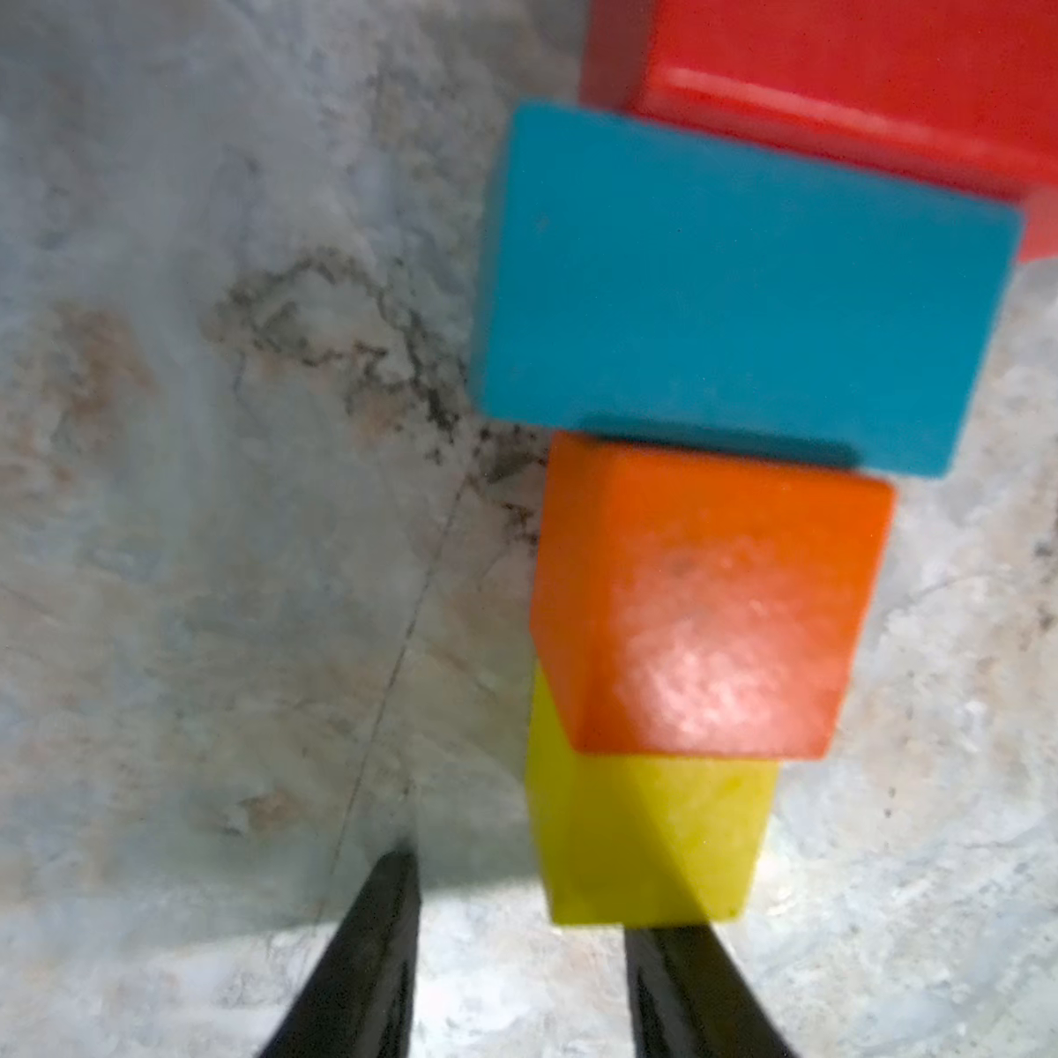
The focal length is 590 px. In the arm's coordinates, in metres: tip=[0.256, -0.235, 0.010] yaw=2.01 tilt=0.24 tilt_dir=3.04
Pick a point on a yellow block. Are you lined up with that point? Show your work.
Yellow block: at (647, 828)
Where the gripper would land: (514, 860)
Error right in the image ~ 0.013 m
Error up in the image ~ 0.026 m
Image right, in the arm's axes = (cos(yaw), sin(yaw)) = (cos(2.01), sin(2.01)) = (-0.425, 0.905)
Image up, in the arm's axes = (-sin(yaw), cos(yaw)) = (-0.905, -0.425)
Move = error right * image right + error up * image up = 0.013 * (-0.425, 0.905) + 0.026 * (-0.905, -0.425) = (-0.029, 0.001) m
Target = tip + move = (0.256, -0.235) + (-0.029, 0.001) = (0.227, -0.234) m
Length of the move = sqrt((-0.029)**2 + 0.001**2) = 0.029 m
Lined up (within 0.02 m)? 0.029 >= 0.02, so no
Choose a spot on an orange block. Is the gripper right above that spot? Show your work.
Orange block: at (706, 560)
Where the gripper would land: (514, 860)
Error right in the image ~ 0.016 m
Error up in the image ~ 0.057 m
Image right, in the arm's axes = (cos(yaw), sin(yaw)) = (cos(2.01), sin(2.01)) = (-0.425, 0.905)
Image up, in the arm's axes = (-sin(yaw), cos(yaw)) = (-0.905, -0.425)
Move = error right * image right + error up * image up = 0.016 * (-0.425, 0.905) + 0.057 * (-0.905, -0.425) = (-0.058, -0.010) m
Target = tip + move = (0.256, -0.235) + (-0.058, -0.010) = (0.198, -0.245) m
Length of the move = sqrt((-0.058)**2 + (-0.010)**2) = 0.059 m
Lined up (within 0.02 m)? 0.059 >= 0.02, so no
